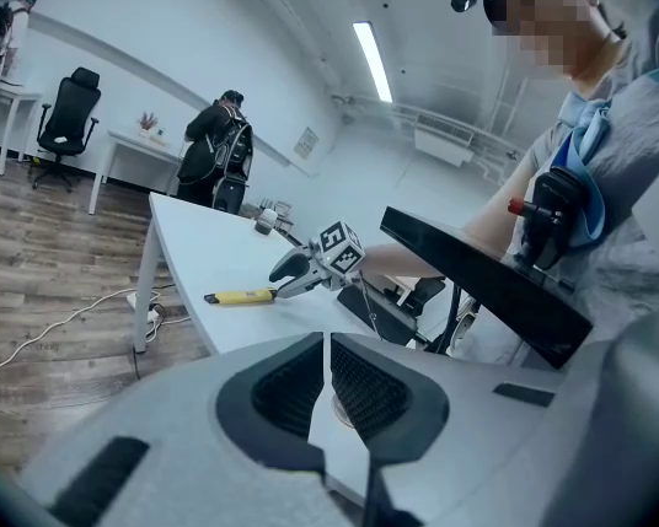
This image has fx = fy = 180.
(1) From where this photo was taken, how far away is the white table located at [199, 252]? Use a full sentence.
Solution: The z-distance from the camera to the white table located at [199, 252] is 38.4 cm.
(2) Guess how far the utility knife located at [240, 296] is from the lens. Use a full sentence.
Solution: The image puts the utility knife located at [240, 296] at a depth of 32.6 cm.
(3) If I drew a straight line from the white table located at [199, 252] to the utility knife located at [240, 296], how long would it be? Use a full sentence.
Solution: From the white table located at [199, 252] to the utility knife located at [240, 296] it is 17.3 cm.
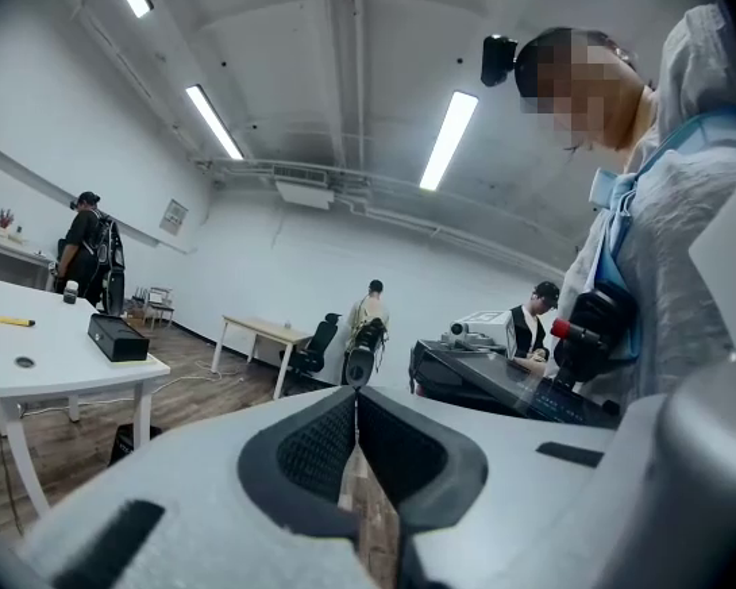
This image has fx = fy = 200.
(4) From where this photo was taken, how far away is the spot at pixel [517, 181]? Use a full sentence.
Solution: The z-distance from the camera to the spot at pixel [517, 181] is 250.3 cm.
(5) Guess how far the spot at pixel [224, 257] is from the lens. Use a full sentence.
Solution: The image puts the spot at pixel [224, 257] at a depth of 323.5 cm.
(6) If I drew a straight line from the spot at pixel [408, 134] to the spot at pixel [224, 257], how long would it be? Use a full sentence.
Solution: From the spot at pixel [408, 134] to the spot at pixel [224, 257] it is 364.2 cm.
